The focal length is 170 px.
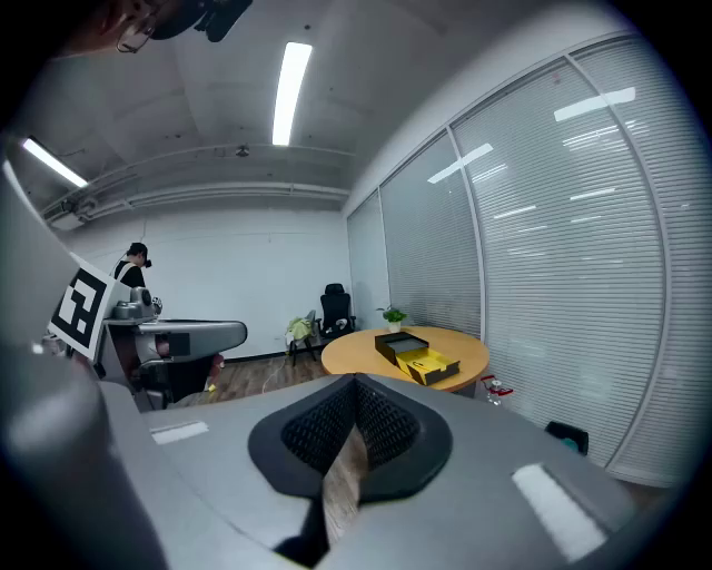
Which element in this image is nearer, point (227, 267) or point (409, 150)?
point (409, 150)

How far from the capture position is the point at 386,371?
702 mm

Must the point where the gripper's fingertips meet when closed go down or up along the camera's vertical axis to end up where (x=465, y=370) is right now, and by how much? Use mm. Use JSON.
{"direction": "down", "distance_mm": 300}

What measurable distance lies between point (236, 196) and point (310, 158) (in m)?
1.44

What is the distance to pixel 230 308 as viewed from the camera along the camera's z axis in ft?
7.63

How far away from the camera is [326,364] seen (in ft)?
2.66

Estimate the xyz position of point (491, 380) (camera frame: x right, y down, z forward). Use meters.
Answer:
(0.868, 0.596, 0.829)

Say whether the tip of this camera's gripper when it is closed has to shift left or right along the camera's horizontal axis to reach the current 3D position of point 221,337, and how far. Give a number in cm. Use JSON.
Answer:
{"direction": "left", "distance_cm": 13.2}

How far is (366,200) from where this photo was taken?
2.27m

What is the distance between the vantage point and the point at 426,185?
4.328 feet

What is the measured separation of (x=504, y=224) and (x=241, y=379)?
10.131ft

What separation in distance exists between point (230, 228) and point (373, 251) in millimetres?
2356

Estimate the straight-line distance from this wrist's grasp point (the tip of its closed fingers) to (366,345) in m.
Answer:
1.01

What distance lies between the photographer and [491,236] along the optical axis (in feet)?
2.97

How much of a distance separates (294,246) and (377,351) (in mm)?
2429

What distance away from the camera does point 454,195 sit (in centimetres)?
109.8

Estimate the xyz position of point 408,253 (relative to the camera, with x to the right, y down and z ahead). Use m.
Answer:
(0.529, -0.344, 1.628)

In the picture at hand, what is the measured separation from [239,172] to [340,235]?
7.106ft

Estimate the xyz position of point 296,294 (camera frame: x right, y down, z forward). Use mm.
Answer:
(-1012, 118, 2767)

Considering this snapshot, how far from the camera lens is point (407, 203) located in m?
1.56

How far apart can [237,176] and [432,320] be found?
11.700ft

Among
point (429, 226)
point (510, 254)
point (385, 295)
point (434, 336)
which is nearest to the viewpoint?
point (510, 254)

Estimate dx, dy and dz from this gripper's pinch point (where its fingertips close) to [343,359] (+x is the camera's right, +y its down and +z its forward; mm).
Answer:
(-63, 335, 766)

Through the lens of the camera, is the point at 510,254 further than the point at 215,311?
No

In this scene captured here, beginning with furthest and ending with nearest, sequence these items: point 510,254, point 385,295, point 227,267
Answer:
point 227,267
point 385,295
point 510,254

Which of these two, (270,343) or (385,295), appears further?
(270,343)

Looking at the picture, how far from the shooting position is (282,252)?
8.805ft
